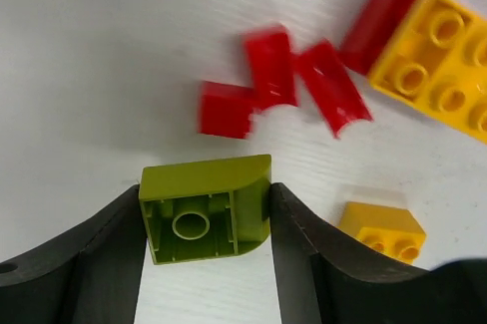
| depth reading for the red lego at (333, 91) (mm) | 147 |
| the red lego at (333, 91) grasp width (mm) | 15 |
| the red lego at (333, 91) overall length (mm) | 32 |
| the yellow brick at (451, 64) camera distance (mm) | 118 |
